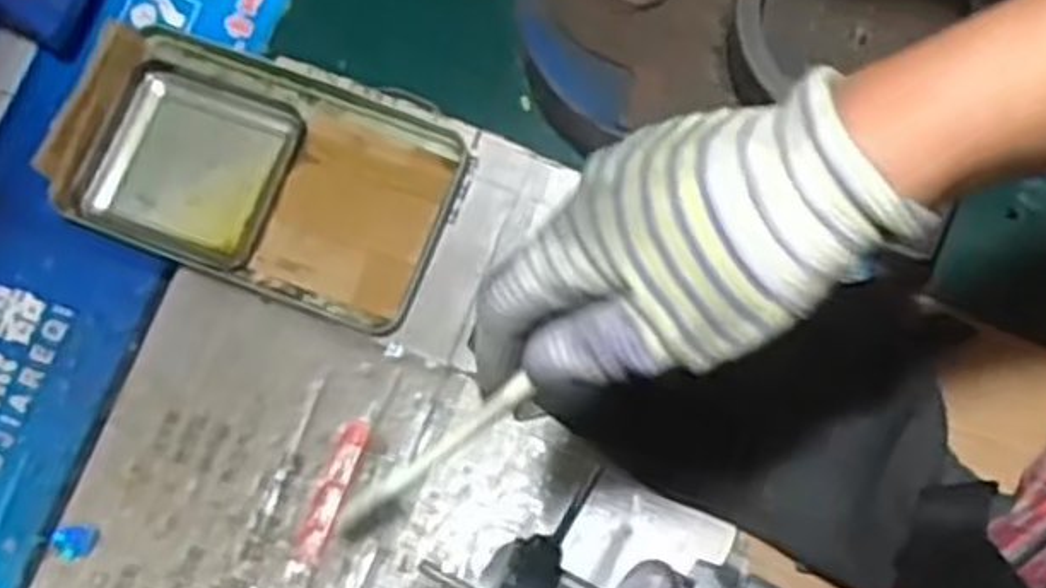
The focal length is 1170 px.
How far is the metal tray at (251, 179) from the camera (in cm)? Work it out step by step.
Edges: (63, 107), (436, 244)
Real span ≈ 20.8 cm
Apparent span = √((436 − 63)² + (244 − 107)²) = 397 px
Depth = focal length × real span ÷ apparent span = 1170 × 20.8 ÷ 397 = 61.3 cm
